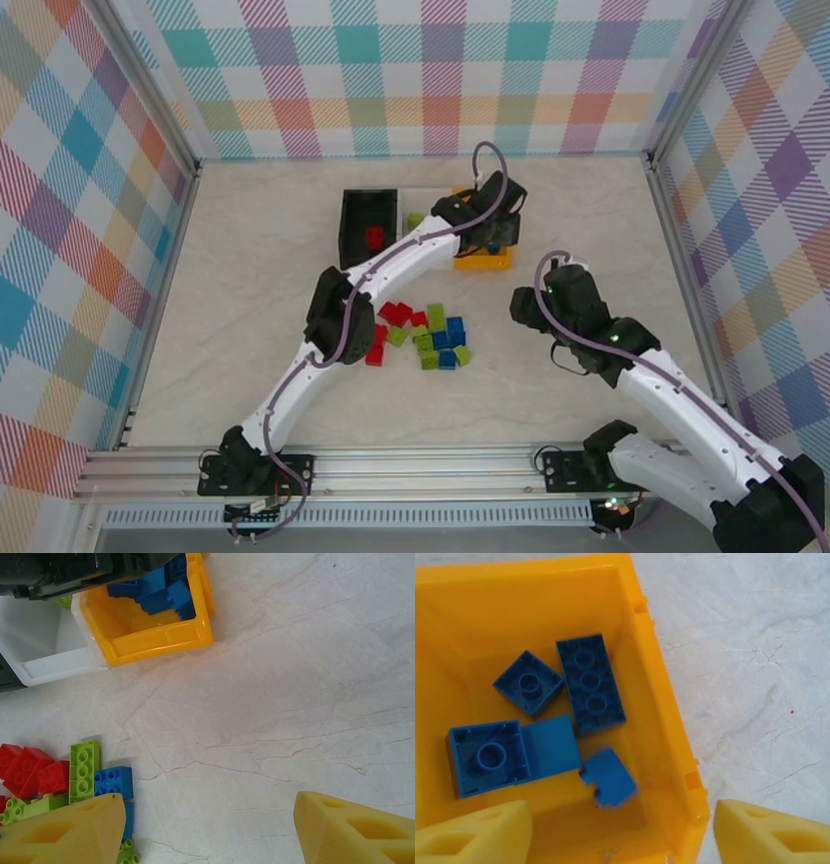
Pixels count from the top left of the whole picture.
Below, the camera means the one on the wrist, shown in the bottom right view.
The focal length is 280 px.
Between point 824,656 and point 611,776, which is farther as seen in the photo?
point 824,656

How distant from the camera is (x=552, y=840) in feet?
0.580

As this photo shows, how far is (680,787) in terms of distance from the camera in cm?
12.6

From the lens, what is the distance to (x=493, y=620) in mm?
158

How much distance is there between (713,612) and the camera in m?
0.243

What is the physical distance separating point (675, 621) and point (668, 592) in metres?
0.028

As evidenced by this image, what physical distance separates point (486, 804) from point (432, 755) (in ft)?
0.216

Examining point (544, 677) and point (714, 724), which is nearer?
point (544, 677)

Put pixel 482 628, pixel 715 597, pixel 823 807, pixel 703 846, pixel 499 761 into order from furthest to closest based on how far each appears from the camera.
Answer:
1. pixel 715 597
2. pixel 823 807
3. pixel 703 846
4. pixel 482 628
5. pixel 499 761

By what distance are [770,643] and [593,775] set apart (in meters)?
0.193

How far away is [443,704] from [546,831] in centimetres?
9.8

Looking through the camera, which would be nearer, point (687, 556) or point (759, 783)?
point (759, 783)

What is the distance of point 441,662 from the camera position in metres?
0.146

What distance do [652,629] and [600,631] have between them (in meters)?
0.062

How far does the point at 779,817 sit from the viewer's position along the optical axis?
7.5 centimetres

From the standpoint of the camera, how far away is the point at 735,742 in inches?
8.56

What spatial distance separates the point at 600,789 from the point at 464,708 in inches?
3.79

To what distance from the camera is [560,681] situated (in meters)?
0.177

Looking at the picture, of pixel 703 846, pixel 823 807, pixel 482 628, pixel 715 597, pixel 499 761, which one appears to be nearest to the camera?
pixel 499 761

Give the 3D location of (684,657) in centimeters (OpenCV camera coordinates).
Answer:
(5.0, -4.1, 22.8)

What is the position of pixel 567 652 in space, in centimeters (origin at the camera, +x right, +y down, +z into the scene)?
(-3.6, -3.6, 18.2)

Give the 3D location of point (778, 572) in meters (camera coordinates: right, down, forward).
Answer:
(0.148, -0.129, 0.267)

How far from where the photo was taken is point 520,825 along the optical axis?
8.4 centimetres
